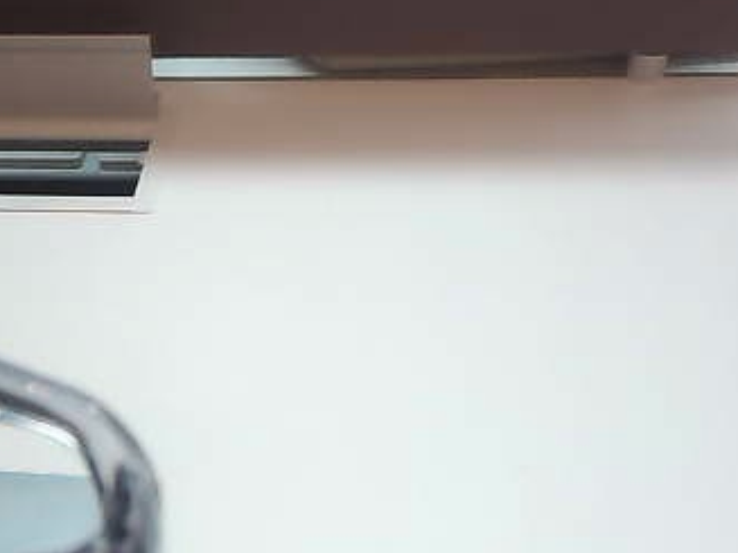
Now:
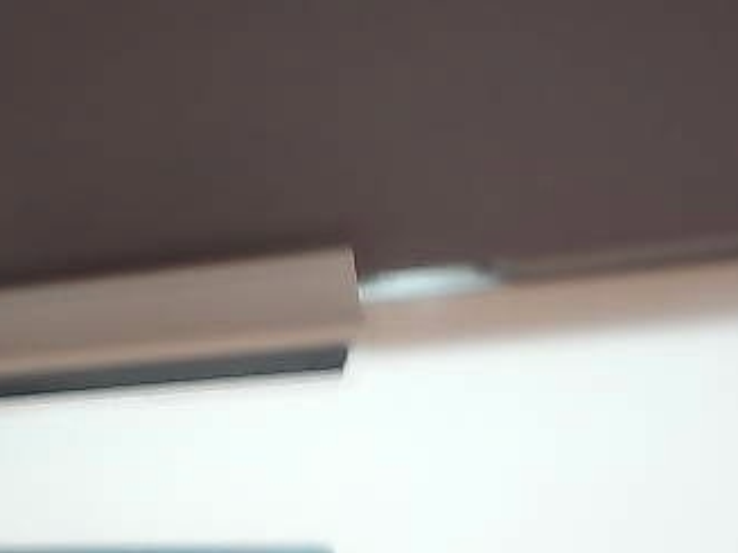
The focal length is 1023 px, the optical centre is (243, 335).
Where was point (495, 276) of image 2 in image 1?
[306, 62]
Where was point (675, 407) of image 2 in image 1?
[461, 282]
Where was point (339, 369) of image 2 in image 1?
[130, 185]
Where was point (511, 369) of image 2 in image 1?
[308, 207]
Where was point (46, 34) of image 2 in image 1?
out of view
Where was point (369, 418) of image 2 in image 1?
[160, 265]
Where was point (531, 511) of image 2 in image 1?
[317, 413]
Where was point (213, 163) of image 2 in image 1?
out of view
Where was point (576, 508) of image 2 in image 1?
[359, 413]
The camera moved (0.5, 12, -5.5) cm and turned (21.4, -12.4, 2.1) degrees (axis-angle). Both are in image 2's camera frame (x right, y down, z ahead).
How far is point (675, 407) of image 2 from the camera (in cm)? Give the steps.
Match in image 1: (461, 282)
Lens distortion: small
With the camera's turn undone = (461, 282) rotated by (-21.4, 12.4, -2.1) degrees = (735, 675)
Disparity in y = 675 - 407 = 268 px
Pixels from centre = 675 - 335 = 340 px
Depth = (focal length × move down - pixels from centre × move ahead) / disparity = (1023 × 12 - 340 × (-5.5)) / 268 = (12276 - (-1870)) / 268 = 14146 / 268 = 52.8 cm
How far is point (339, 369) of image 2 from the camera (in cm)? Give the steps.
Match in image 1: (130, 185)
Lens distortion: small
With the camera's turn undone = (130, 185) rotated by (-21.4, 12.4, -2.1) degrees = (357, 574)
Disparity in y = 574 - 369 = 205 px
Pixels from centre = 574 - 335 = 239 px
Depth = (focal length × move down - pixels from centre × move ahead) / disparity = (1023 × 12 - 239 × (-5.5)) / 205 = (12276 - (-1314.5)) / 205 = 13590.5 / 205 = 66.3 cm
